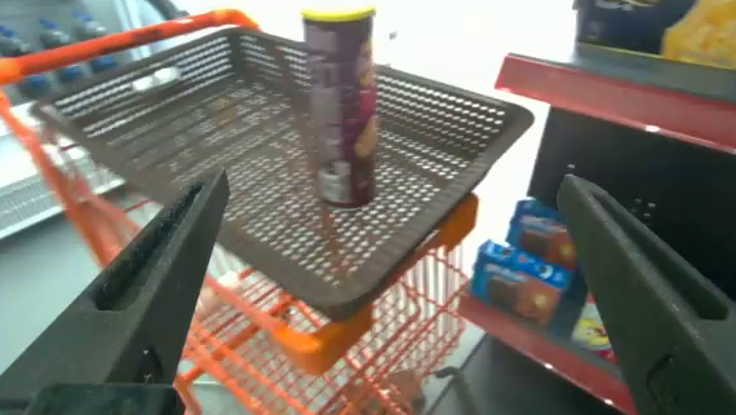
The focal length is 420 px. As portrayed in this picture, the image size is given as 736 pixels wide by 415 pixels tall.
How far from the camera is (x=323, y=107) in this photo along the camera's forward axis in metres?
0.39

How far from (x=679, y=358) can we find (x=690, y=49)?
0.51 meters

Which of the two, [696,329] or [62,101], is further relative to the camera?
[62,101]

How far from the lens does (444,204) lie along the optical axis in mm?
379

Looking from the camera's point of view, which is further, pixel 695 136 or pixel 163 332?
pixel 695 136

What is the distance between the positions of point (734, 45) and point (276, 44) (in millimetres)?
557

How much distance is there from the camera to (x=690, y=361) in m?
0.07

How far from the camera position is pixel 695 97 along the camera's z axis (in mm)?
400

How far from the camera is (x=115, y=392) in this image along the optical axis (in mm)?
63

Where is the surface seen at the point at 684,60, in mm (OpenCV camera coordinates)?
(339, -158, 459)

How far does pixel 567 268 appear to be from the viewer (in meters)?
0.68

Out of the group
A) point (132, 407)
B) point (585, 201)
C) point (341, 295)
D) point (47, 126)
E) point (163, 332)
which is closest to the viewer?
point (132, 407)

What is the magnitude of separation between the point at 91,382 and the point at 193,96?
0.66 metres

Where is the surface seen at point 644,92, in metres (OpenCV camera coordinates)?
(0.272, -0.113, 0.420)

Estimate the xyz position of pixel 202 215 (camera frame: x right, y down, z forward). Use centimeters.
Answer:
(-4.4, 0.2, 11.0)

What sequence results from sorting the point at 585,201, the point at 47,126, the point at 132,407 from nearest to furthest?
the point at 132,407 < the point at 585,201 < the point at 47,126

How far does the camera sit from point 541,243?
687mm

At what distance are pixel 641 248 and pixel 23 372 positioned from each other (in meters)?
0.12

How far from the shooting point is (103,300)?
0.267ft

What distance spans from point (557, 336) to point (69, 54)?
31.56 inches

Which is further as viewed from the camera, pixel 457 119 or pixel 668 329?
pixel 457 119

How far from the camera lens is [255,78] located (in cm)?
68.0

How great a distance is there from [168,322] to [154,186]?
36.5 cm
